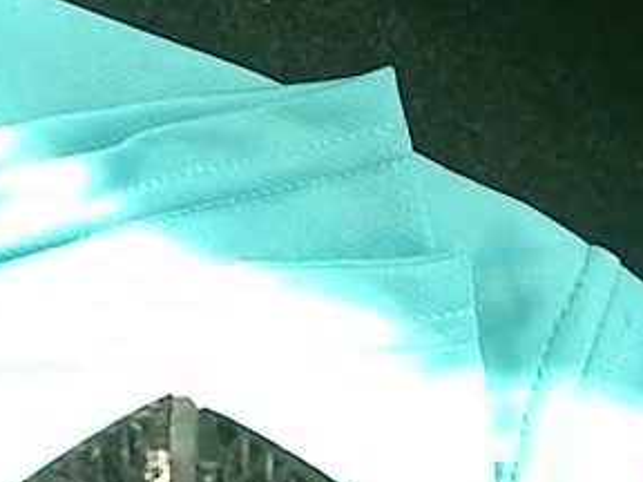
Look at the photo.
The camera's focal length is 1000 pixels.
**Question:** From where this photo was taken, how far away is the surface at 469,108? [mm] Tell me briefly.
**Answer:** About 211 mm from the camera.

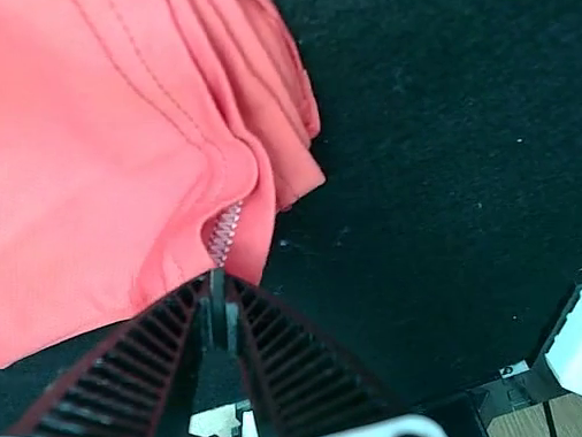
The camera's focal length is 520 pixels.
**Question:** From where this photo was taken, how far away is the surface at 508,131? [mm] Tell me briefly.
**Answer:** About 180 mm from the camera.

